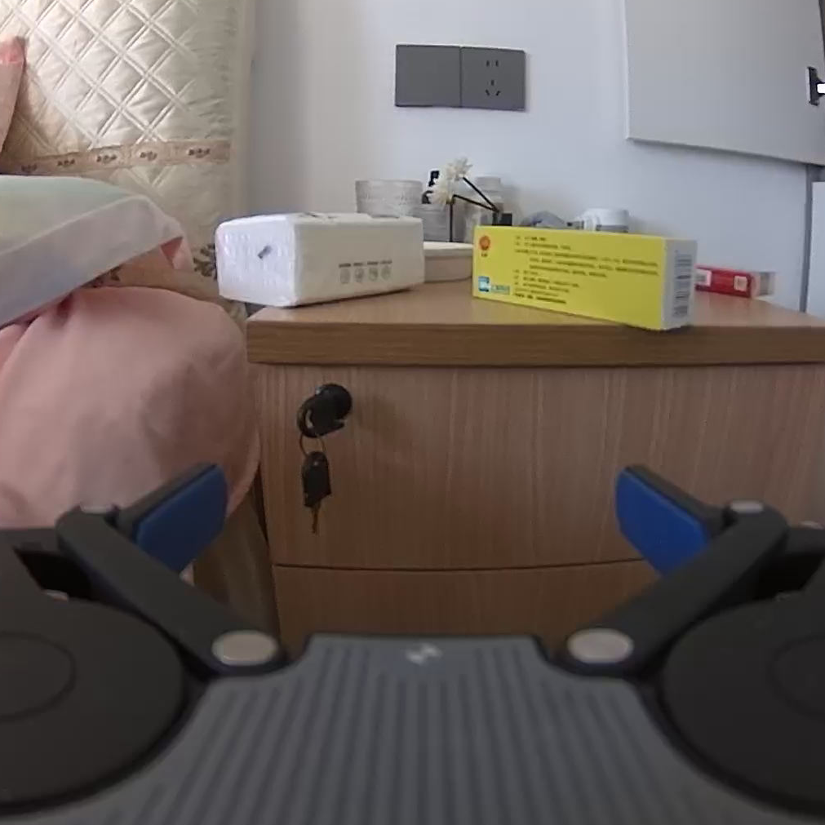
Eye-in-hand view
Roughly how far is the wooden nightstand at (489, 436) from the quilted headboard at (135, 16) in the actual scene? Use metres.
Roughly 0.622 m.
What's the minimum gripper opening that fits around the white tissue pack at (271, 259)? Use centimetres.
Roughly 5.8 cm.
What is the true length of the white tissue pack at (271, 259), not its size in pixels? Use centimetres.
Roughly 16.0 cm.
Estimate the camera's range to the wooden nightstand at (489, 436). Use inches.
Roughly 14.5 in.
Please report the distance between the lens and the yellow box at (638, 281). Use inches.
Roughly 13.2 in.
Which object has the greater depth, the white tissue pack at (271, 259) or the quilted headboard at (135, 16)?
The quilted headboard.
